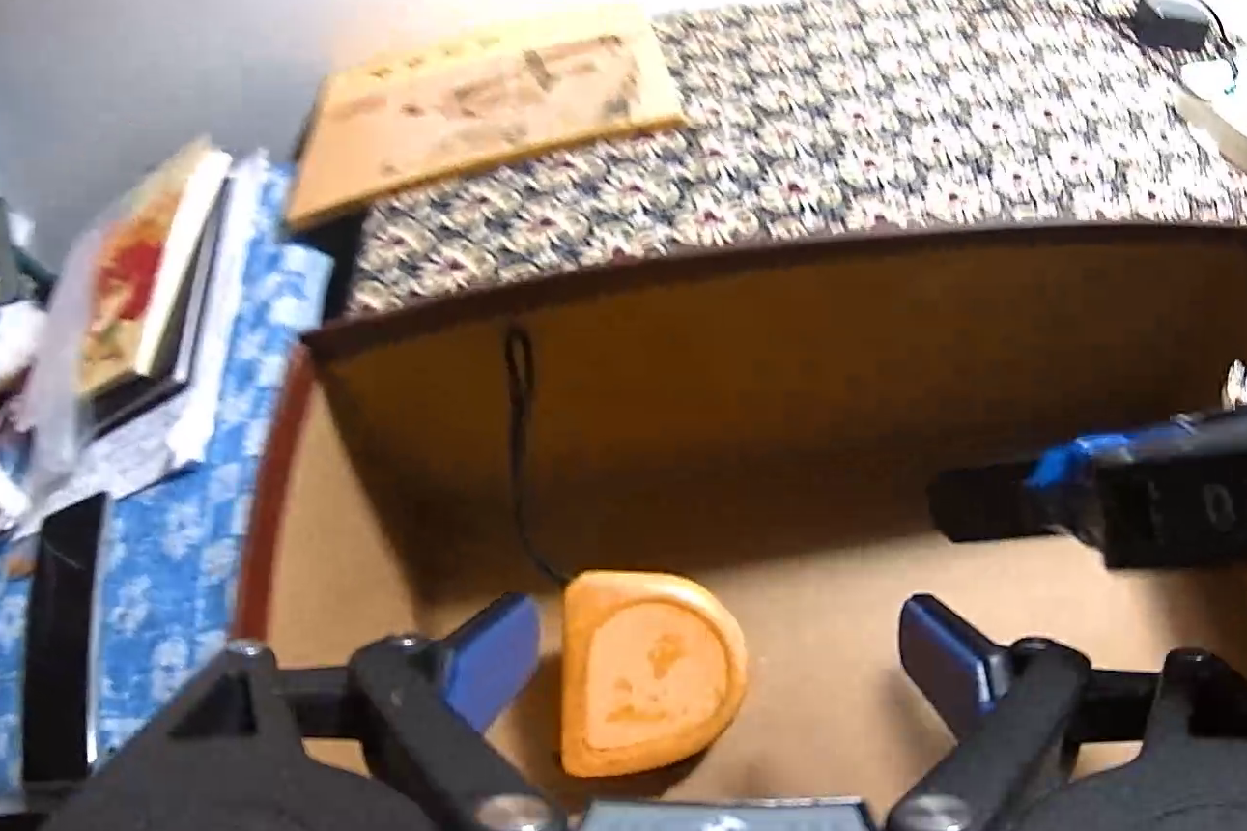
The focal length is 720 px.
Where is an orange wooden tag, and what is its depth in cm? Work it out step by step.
Location: (650, 671)
Endpoints: (560, 675), (748, 675)
Size in pixels = 748 - 560 = 188 px
True size ~ 5.7 cm
Distance from the camera = focal length * true size / size in pixels = 720 * 5.7 / 188 = 21.8 cm
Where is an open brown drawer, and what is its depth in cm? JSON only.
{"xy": [802, 407], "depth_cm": 24.2}
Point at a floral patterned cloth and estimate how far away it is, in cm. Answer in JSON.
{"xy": [949, 126], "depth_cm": 39.5}
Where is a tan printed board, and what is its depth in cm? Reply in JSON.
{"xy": [489, 108], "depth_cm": 40.2}
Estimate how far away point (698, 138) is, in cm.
38.8
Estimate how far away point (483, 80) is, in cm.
41.9
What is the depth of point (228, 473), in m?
0.294
